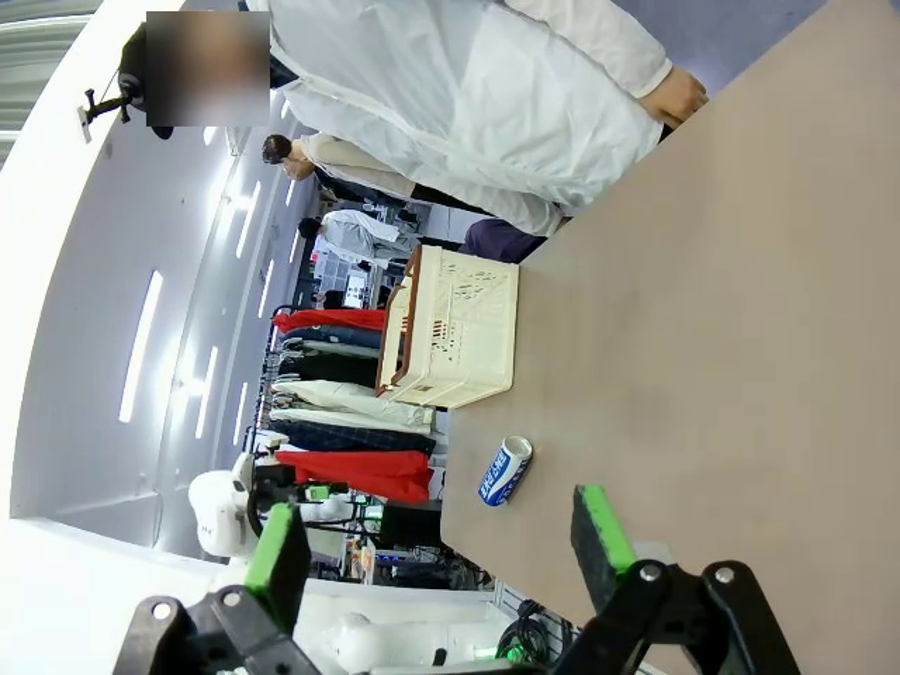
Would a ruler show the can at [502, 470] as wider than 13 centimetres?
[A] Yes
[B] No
[B]
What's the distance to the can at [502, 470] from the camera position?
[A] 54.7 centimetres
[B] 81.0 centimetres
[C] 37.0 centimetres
[B]
